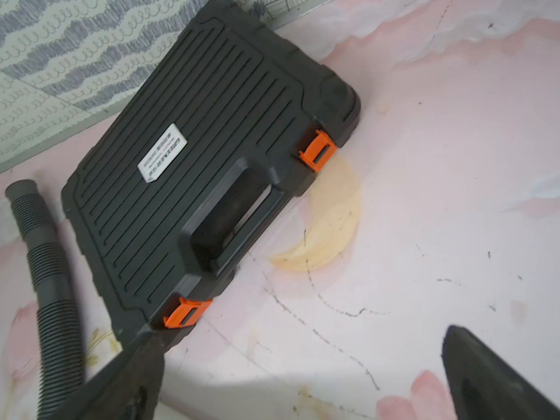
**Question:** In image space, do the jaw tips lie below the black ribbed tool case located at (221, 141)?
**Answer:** yes

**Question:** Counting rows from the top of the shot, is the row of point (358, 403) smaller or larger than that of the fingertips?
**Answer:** larger

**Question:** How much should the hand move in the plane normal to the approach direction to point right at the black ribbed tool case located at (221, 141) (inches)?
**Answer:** left: 3.7 in / down: 1.5 in

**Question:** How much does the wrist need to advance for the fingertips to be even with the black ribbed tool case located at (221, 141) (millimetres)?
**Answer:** about 265 mm

